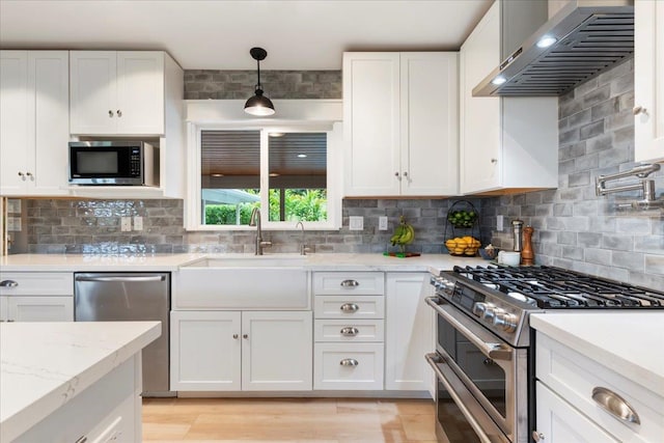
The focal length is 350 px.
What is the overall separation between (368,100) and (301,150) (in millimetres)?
771

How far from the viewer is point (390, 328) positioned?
7.37ft

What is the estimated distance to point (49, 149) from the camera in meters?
2.50

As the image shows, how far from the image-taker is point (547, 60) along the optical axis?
57.8 inches

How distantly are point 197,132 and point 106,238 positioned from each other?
116 cm

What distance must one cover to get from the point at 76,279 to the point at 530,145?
9.43 feet

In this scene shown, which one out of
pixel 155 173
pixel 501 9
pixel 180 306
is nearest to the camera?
pixel 501 9

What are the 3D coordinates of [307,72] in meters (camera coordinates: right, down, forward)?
(-0.20, -1.25, 2.91)

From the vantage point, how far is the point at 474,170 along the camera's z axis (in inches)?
88.2

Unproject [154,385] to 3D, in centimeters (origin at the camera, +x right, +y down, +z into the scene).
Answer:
(-117, 107, 227)

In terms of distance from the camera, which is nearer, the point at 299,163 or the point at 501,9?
the point at 501,9

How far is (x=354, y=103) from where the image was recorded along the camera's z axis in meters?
2.49

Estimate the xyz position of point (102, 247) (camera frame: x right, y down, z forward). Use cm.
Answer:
(-191, 22, 288)

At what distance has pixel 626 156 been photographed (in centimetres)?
147

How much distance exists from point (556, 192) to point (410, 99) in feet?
3.75

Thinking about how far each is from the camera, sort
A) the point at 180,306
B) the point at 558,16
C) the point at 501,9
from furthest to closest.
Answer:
the point at 180,306 → the point at 501,9 → the point at 558,16

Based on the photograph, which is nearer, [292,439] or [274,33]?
[292,439]

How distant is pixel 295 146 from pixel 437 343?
6.35 ft

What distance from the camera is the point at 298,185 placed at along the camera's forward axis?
2.98 m

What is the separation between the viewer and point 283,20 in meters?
2.21

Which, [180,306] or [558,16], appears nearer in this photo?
[558,16]

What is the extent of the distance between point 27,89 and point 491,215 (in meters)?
3.55

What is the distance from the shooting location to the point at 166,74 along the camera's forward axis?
2555 millimetres
